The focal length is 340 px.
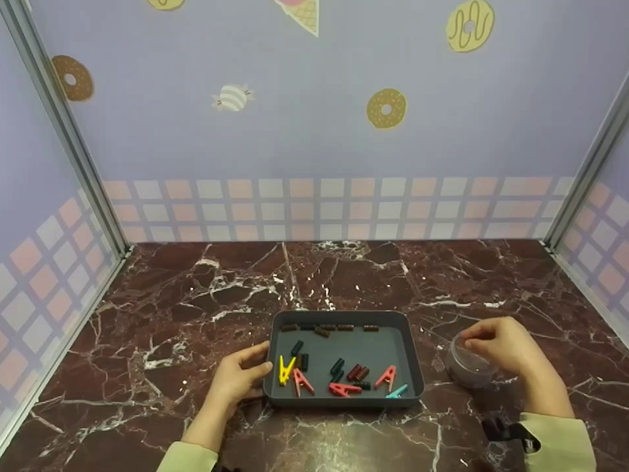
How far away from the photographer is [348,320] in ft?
2.357

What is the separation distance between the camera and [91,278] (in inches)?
33.47

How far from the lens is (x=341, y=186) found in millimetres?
877

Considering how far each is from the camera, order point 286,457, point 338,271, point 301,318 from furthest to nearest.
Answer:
point 338,271, point 301,318, point 286,457

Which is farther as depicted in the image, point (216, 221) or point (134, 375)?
point (216, 221)

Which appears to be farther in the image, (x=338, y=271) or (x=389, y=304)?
(x=338, y=271)

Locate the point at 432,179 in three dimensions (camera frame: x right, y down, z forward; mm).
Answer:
(299, -142, 874)

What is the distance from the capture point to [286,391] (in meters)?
0.599

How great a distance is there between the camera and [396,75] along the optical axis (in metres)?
0.743

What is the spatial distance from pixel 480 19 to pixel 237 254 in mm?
739

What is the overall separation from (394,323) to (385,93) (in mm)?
492

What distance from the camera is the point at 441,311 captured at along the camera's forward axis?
753mm

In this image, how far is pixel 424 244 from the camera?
0.937 metres

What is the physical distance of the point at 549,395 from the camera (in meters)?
0.449

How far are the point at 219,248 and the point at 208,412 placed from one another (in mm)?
504

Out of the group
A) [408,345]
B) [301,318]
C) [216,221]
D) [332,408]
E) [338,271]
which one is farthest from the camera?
[216,221]

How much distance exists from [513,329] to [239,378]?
0.427 metres

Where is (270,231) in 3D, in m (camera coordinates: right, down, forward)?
(-0.123, -0.012, 0.958)

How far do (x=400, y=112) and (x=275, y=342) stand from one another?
1.855 feet

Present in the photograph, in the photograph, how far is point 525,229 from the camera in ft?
3.166

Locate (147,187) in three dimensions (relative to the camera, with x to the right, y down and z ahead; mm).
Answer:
(-423, -123, 871)

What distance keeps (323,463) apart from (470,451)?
0.230 meters

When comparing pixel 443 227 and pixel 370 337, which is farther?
pixel 443 227
